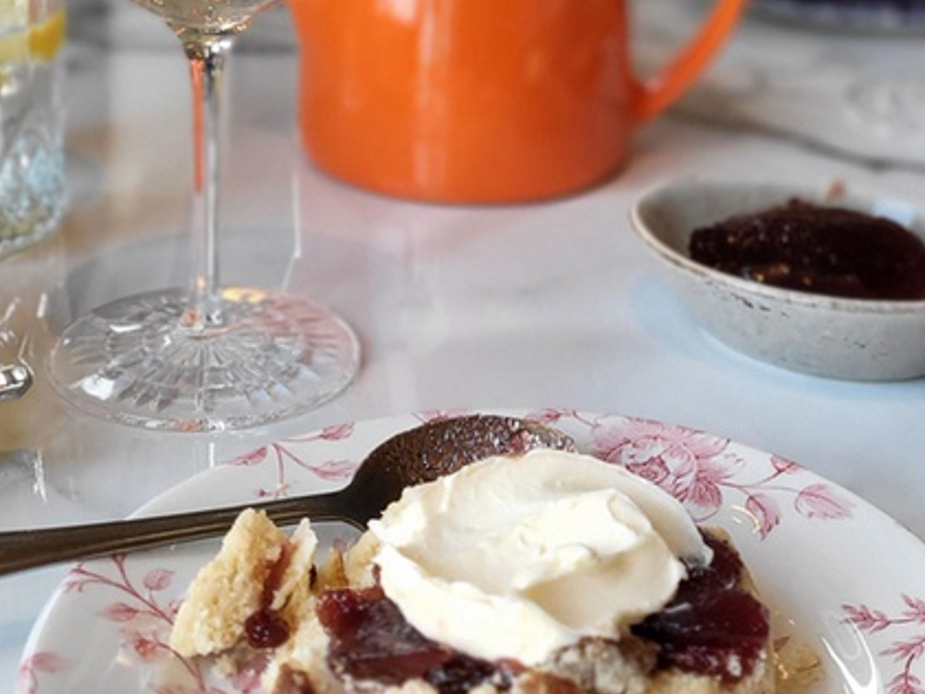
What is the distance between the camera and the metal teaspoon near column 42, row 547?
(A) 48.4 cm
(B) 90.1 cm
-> (A)
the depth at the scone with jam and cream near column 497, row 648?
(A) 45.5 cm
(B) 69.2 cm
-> (A)
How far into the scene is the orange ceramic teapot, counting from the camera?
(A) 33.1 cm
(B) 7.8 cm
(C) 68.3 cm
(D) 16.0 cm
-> (C)
